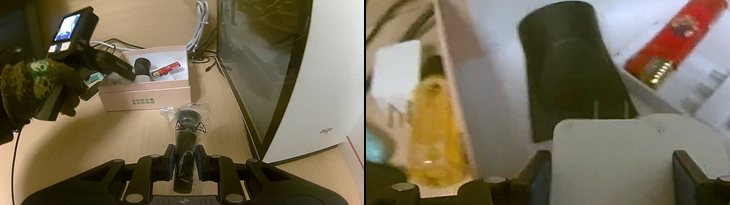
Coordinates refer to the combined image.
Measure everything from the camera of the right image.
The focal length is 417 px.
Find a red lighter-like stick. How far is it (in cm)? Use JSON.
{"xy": [679, 38], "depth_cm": 25.0}
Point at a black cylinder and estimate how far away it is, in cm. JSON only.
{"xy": [568, 58], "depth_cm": 21.6}
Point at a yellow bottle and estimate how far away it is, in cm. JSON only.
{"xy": [433, 131], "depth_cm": 20.4}
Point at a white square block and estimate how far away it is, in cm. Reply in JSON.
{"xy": [612, 193], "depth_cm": 12.4}
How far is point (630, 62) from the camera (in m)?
0.244
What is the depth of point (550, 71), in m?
0.214
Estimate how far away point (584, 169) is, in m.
0.129
